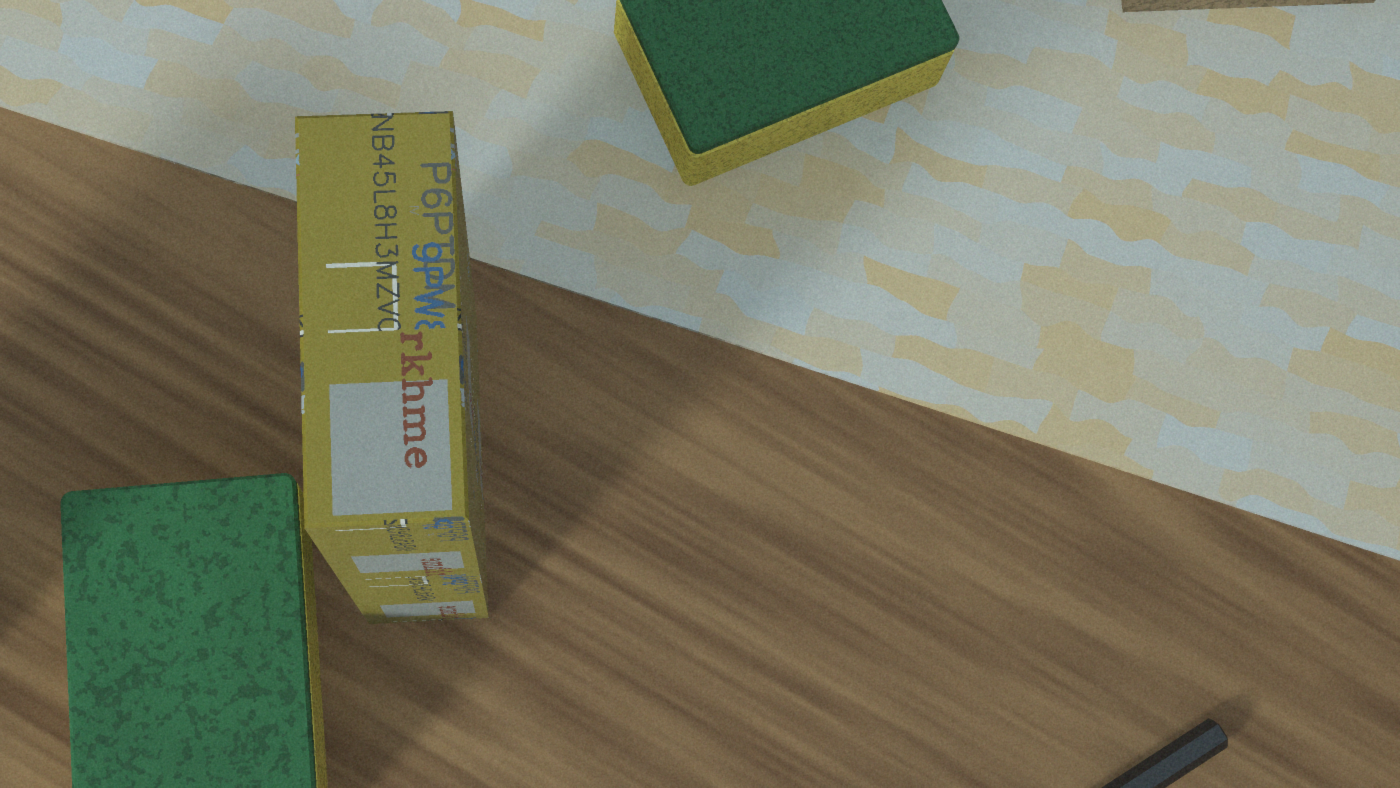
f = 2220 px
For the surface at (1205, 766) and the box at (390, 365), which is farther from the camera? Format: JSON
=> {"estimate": "surface at (1205, 766)"}
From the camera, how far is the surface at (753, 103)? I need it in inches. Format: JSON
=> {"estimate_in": 25.1}
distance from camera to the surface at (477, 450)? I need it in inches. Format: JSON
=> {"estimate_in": 23.1}
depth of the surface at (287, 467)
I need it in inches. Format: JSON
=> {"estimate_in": 25.4}
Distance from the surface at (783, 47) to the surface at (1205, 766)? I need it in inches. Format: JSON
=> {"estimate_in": 9.5}
